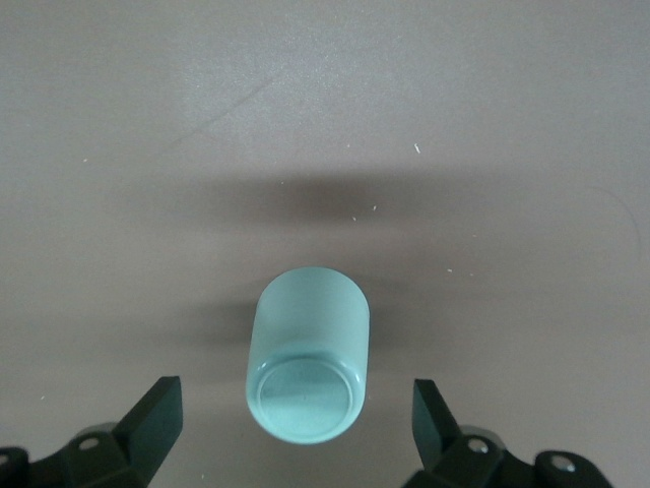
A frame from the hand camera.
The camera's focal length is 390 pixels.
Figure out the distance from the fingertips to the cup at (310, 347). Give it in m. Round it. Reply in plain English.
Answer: The fingertips are 0.02 meters from the cup at (310, 347).
